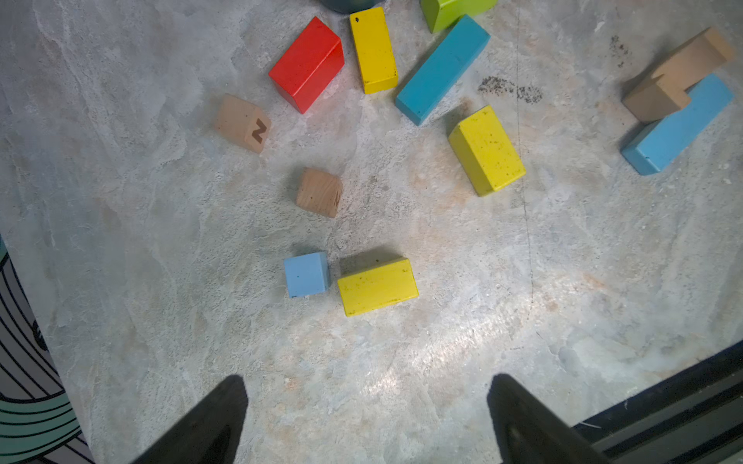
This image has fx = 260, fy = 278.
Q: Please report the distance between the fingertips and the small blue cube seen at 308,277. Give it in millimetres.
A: approx. 117 mm
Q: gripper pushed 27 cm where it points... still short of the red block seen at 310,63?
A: no
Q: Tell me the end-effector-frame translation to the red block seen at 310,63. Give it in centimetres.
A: 4.5 cm left / 10.8 cm up / 17.8 cm forward
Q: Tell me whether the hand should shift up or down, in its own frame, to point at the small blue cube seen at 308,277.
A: down
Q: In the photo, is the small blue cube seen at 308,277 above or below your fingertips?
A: above
